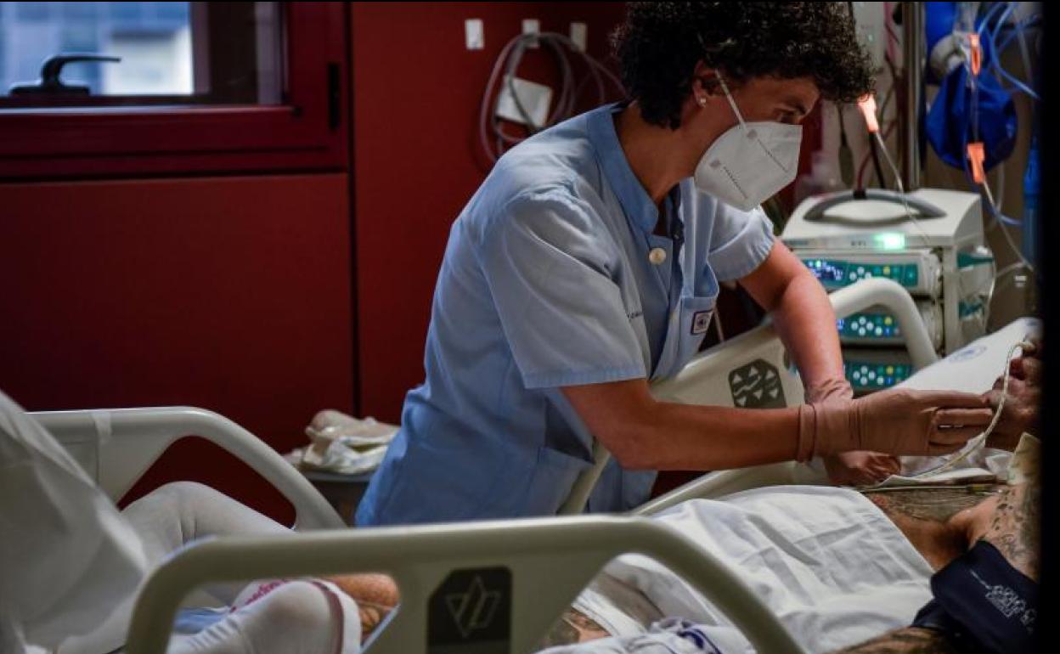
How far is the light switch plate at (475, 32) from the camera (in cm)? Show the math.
Endpoints: (473, 18), (474, 50)
True size ~ 8.6 cm
Size in pixels = sqrt((474 - 473)**2 + (50 - 18)**2) = 32 px
Focal length ~ 1460 px
Distance = focal length * true size / size in pixels = 1460 * 8.6 / 32 = 392.4 cm
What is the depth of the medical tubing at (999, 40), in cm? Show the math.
Endpoints: (1033, 2), (1032, 99)
True size ~ 24.2 cm
Size in pixels = sqrt((1033 - 1032)**2 + (99 - 2)**2) = 97 px
Distance = focal length * true size / size in pixels = 1460 * 24.2 / 97 = 364.2 cm
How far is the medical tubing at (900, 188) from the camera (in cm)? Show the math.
Endpoints: (865, 123), (934, 217)
True size ~ 26.2 cm
Size in pixels = sqrt((934 - 865)**2 + (217 - 123)**2) = 117 px
Distance = focal length * true size / size in pixels = 1460 * 26.2 / 117 = 326.9 cm
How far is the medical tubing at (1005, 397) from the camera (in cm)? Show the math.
Endpoints: (1037, 337), (925, 480)
True size ~ 26.3 cm
Size in pixels = sqrt((1037 - 925)**2 + (480 - 337)**2) = 182 px
Distance = focal length * true size / size in pixels = 1460 * 26.3 / 182 = 211.0 cm
